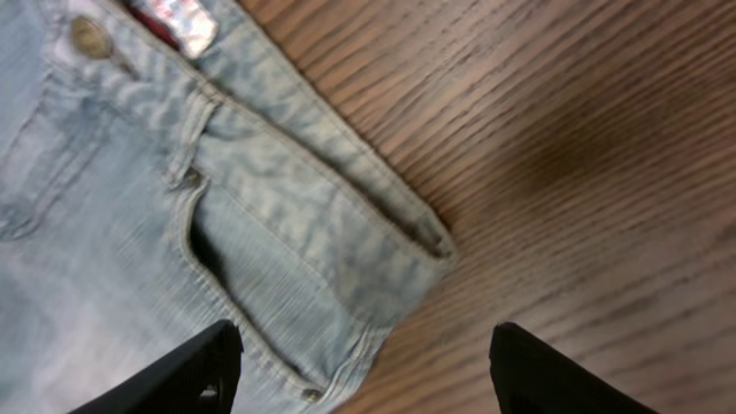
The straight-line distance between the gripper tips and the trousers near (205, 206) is 114mm.
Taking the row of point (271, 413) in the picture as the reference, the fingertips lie above it.
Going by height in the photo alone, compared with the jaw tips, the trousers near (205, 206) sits higher.
